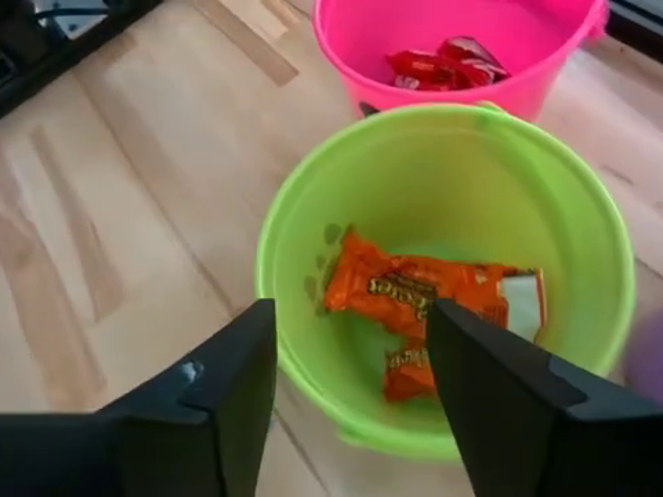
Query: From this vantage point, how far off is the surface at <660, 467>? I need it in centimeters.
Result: Roughly 4.6 cm.
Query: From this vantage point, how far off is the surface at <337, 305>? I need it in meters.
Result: Roughly 0.260 m.
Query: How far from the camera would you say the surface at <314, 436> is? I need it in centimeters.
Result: Roughly 27.1 cm.
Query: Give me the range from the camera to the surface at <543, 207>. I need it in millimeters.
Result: Roughly 213 mm.
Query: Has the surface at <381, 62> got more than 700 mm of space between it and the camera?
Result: No.
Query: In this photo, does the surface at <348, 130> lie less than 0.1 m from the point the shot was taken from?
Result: No.
